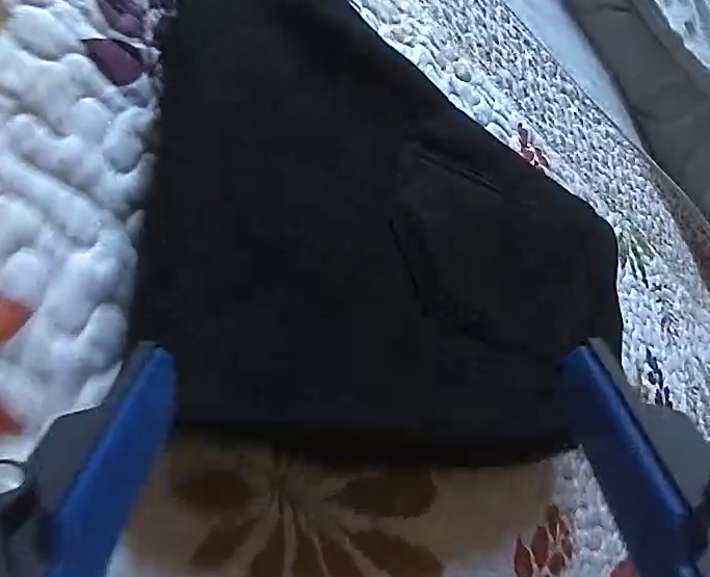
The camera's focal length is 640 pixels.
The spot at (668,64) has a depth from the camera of 84.4 centimetres.
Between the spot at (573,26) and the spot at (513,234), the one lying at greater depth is the spot at (573,26).
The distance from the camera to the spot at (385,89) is 29.5 centimetres.
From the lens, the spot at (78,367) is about 17.4 centimetres away.
